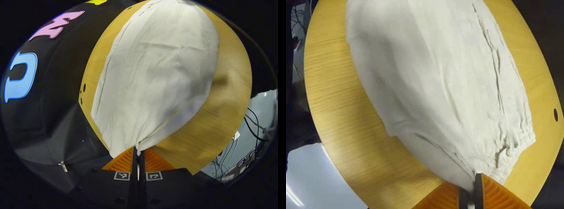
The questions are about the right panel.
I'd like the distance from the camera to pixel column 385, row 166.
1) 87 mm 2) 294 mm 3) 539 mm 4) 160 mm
4) 160 mm
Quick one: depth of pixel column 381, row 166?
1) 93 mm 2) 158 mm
2) 158 mm
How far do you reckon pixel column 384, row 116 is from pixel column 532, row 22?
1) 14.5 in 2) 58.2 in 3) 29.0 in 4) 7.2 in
3) 29.0 in
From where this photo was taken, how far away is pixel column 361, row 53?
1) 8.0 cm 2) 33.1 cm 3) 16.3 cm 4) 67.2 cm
3) 16.3 cm
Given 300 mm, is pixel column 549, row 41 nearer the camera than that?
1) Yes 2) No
2) No
